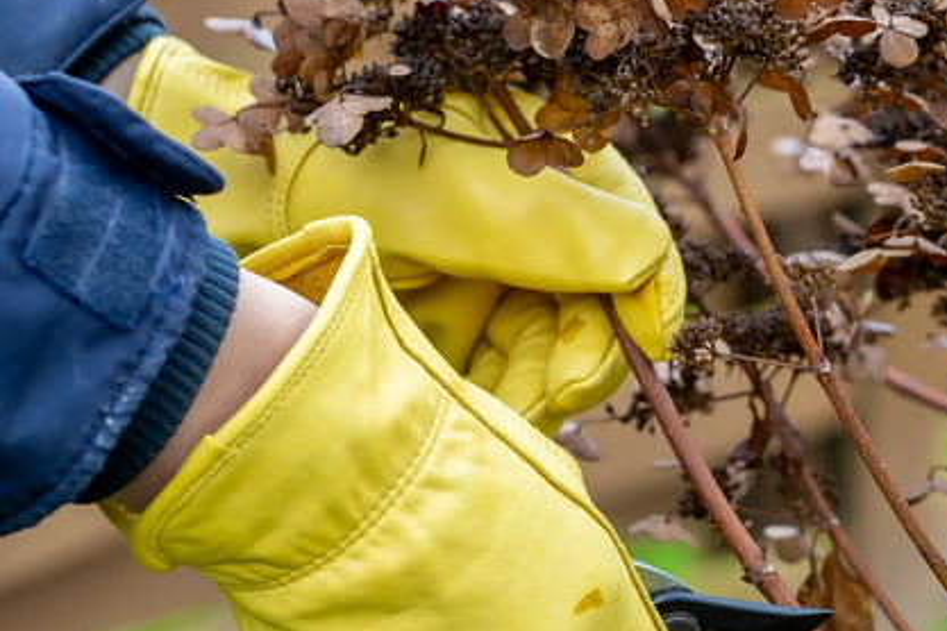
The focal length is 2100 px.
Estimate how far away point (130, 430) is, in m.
0.61
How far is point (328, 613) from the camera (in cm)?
63.8
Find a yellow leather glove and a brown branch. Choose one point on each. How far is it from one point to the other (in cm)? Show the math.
Yellow leather glove: at (457, 237), depth ≈ 72.9 cm
Brown branch: at (857, 425), depth ≈ 67.0 cm
Offset in the image plane ≈ 14.9 cm
Depth offset = 72.9 − 67.0 = 5.9 cm
Distance = √(offset in the image plane² + depth offset²) = √(14.9² + 5.9²) = 16.0 cm
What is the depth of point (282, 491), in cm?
61.6
